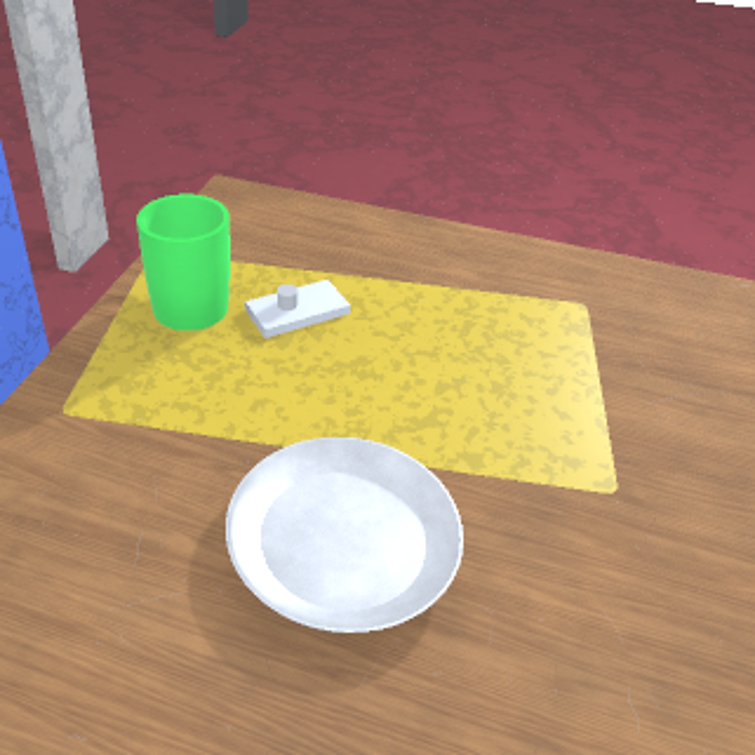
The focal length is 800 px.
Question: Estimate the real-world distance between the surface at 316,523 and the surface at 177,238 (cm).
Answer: 27.0

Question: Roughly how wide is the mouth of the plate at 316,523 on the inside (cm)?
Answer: 16.2

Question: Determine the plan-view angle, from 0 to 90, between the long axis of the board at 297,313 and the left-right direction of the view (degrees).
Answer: 30

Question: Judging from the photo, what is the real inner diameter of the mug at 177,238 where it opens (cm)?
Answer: 7.1

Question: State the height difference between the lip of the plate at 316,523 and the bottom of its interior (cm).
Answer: 1.5

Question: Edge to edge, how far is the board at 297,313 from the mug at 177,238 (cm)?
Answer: 1.6

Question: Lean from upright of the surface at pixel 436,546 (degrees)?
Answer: 66

